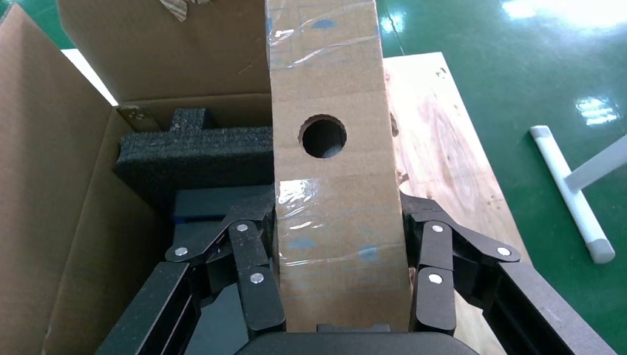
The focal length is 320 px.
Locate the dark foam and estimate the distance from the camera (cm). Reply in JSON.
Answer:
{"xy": [199, 152], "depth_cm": 39.0}

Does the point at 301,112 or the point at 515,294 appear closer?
the point at 515,294

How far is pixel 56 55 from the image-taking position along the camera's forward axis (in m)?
0.325

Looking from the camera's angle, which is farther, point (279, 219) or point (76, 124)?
point (76, 124)

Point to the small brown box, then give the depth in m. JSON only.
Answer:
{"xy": [325, 185], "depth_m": 0.129}

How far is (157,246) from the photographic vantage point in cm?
49.6

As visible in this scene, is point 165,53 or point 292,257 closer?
point 292,257

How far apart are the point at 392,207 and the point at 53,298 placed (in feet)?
1.109

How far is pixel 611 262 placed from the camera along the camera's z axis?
1.052 m

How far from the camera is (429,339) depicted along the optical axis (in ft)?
0.223

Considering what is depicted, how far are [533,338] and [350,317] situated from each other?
2.31 inches

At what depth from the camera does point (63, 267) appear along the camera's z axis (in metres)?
0.313

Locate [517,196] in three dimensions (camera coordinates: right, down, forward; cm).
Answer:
(72.0, 5.5, 114.3)

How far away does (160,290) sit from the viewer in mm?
89

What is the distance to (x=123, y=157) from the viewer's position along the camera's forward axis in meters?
0.387

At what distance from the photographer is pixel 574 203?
3.622 feet

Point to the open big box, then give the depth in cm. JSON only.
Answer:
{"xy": [44, 222], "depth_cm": 29.4}

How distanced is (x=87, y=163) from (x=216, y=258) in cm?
33.6

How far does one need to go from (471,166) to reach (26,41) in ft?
3.614

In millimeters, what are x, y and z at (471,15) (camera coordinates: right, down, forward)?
(757, -807, 1554)
